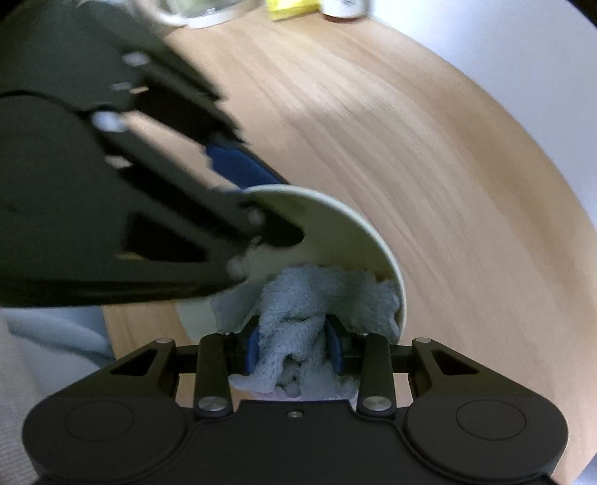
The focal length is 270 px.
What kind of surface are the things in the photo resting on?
A light wood-grain tabletop
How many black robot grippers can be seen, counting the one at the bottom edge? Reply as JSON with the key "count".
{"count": 2}
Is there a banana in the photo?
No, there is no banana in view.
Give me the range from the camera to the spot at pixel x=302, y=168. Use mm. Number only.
232
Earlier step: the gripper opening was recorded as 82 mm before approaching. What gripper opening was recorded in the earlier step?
82 mm
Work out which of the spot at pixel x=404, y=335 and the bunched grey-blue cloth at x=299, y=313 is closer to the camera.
bunched grey-blue cloth at x=299, y=313
